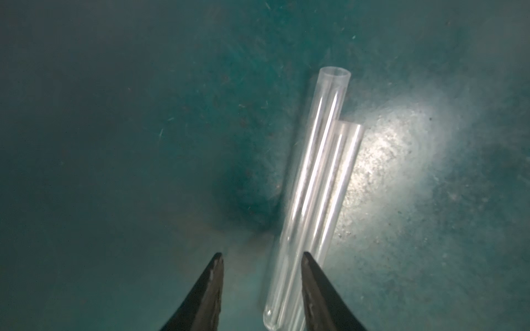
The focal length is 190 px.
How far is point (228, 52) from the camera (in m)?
0.100
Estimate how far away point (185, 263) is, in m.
0.121
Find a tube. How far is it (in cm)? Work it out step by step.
Pixel: (334, 77)
Opposite edges: (289, 195), (316, 201)
Size in pixels = √((316 - 289)² + (201 - 195)²) = 28 px
Real size ≈ 1.6 cm
Distance from the camera = focal length × real size / size in pixels = 190 × 1.6 / 28 = 10.9 cm
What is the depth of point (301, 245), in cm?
11.5
